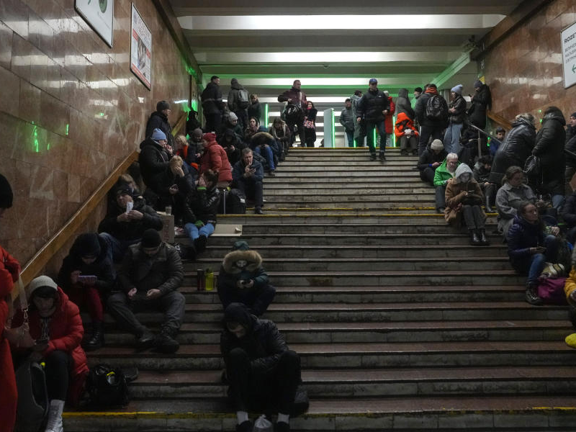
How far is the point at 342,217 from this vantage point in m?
8.08

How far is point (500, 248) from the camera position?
703 cm

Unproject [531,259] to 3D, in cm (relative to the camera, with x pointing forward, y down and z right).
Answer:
(622, 52, 293)

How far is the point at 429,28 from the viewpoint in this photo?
12968 mm

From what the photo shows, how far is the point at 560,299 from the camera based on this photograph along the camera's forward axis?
5678 mm

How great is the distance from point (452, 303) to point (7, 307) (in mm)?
4542

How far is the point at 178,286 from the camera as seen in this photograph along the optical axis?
18.9 feet

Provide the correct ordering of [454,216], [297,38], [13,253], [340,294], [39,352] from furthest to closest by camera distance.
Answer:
[297,38]
[454,216]
[340,294]
[13,253]
[39,352]

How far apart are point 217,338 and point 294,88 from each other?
928cm

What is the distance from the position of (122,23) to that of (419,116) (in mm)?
6132

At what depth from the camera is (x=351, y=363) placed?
4.97 meters

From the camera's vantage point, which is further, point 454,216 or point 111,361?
point 454,216

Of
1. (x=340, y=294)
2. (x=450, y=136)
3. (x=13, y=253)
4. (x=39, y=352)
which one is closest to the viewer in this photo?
(x=39, y=352)

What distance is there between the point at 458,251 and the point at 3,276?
5.67 m

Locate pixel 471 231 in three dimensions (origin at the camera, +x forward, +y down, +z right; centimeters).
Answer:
(726, 22, 256)

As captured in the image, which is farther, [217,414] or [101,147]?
[101,147]

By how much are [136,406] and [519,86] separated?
34.4 feet

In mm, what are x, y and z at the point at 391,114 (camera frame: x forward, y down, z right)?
(13414, -2615, 2654)

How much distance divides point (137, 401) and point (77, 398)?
18.6 inches

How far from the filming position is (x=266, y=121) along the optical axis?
2131 centimetres

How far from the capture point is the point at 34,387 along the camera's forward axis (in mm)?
3861

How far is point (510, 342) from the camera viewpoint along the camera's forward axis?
528cm
